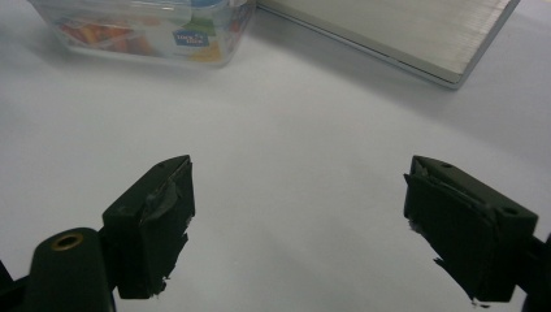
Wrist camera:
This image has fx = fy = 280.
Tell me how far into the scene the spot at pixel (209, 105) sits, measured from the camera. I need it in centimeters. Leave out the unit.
23.8
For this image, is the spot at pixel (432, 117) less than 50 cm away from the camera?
yep
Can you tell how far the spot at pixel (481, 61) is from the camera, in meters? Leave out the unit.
0.252
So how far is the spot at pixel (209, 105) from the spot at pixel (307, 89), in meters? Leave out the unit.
0.084
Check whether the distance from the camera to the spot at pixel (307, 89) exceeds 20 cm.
yep
